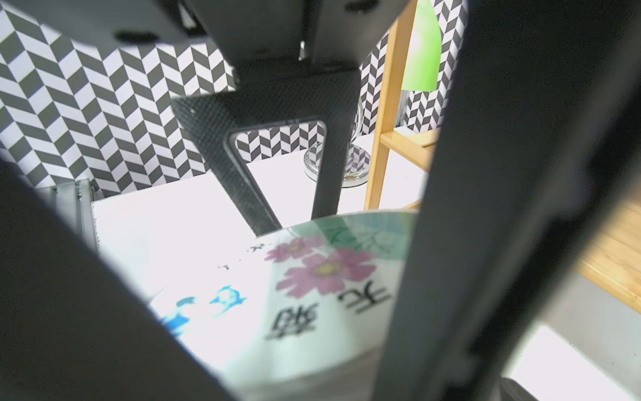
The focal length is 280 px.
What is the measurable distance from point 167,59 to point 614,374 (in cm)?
69.4

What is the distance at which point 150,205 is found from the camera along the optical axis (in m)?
0.45

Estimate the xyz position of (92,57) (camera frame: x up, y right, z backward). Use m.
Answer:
(0.170, -0.295, -0.407)

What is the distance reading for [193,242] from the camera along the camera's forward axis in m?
0.40

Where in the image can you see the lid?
(307,279)

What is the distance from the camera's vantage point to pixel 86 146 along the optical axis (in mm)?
451

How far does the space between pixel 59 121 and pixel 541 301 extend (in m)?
0.56

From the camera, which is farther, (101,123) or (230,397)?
(101,123)

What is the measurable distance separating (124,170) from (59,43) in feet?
0.56

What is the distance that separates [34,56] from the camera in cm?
38.0

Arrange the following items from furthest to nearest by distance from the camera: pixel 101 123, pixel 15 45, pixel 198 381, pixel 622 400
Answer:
pixel 101 123
pixel 15 45
pixel 622 400
pixel 198 381

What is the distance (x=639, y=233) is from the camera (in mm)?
198

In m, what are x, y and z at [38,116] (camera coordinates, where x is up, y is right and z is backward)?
(0.099, -0.368, -0.408)

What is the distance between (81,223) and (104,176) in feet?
0.34

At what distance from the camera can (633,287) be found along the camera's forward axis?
153 millimetres

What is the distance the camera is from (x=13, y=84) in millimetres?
383

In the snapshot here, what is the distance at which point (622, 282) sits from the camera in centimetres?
15.5

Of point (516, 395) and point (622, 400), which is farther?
point (622, 400)
